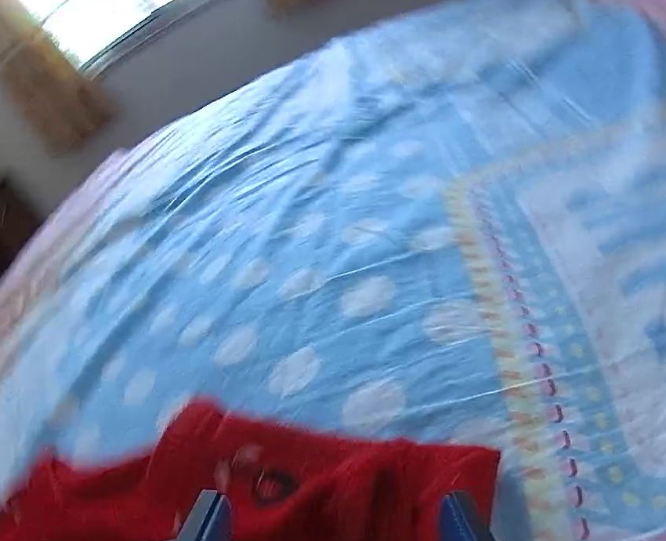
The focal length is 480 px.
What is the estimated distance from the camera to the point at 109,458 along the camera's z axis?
27.0cm

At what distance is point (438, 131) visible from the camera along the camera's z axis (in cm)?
40.2

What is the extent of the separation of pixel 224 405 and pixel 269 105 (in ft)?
2.158

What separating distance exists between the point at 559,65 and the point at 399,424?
16.66 inches

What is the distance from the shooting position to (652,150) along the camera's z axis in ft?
0.869

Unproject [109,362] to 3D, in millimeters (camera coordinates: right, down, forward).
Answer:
(-185, 69, 362)

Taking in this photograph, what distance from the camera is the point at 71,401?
0.341 metres

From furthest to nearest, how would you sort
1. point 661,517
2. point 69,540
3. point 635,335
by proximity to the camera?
point 69,540 → point 635,335 → point 661,517

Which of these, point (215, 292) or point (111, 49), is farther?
point (111, 49)

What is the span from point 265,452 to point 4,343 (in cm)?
56.4

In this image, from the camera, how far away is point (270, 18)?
5.813ft

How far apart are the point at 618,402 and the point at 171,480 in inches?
8.26

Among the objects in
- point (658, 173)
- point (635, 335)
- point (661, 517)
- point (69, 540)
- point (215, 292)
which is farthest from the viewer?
point (215, 292)

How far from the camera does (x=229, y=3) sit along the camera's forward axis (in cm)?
174.0

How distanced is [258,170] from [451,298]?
1.140ft

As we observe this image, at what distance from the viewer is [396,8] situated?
170.2 centimetres

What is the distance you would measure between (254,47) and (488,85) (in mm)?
1650

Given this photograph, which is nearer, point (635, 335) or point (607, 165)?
point (635, 335)

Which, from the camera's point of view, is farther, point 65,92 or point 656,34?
point 65,92

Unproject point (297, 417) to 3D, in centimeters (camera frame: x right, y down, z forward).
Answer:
(-1.7, 7.1, 22.4)

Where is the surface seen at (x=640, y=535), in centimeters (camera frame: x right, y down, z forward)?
(10.5, 8.2, 11.8)

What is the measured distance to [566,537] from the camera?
0.429ft

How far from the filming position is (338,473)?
169mm
